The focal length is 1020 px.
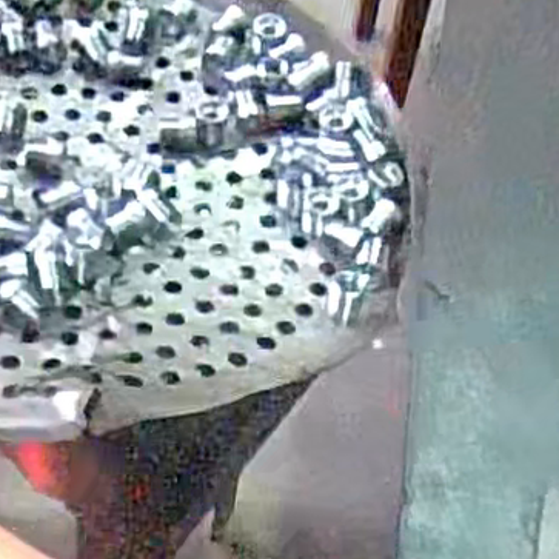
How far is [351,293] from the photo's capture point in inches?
21.43

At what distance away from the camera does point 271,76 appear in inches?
25.66

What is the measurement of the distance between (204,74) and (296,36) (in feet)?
0.229

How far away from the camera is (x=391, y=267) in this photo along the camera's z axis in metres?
0.576

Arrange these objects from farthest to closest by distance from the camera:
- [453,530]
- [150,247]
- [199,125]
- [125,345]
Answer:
[199,125]
[150,247]
[125,345]
[453,530]

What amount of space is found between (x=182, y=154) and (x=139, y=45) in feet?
0.306

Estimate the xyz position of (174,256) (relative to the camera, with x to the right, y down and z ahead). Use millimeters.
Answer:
(-59, -13, 576)

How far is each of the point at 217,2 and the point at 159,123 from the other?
0.111 meters

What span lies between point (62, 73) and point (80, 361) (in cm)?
23.0

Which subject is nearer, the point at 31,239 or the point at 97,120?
the point at 31,239

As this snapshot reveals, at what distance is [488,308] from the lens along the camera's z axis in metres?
0.535

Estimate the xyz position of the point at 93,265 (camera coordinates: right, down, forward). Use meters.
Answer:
(-0.103, -0.008, 0.558)

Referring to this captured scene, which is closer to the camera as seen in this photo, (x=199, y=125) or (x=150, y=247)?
(x=150, y=247)

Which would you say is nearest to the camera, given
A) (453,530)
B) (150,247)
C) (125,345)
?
(453,530)

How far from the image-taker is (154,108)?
0.647 metres

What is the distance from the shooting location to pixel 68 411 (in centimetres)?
46.8

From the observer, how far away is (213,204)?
0.615m

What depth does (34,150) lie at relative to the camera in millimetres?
613

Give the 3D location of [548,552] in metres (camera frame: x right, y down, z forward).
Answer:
(0.110, 0.112, 0.432)

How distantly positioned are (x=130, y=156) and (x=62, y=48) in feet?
0.308

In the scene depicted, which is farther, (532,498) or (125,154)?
(125,154)

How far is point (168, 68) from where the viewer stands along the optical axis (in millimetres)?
669

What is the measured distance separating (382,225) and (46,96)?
0.757ft
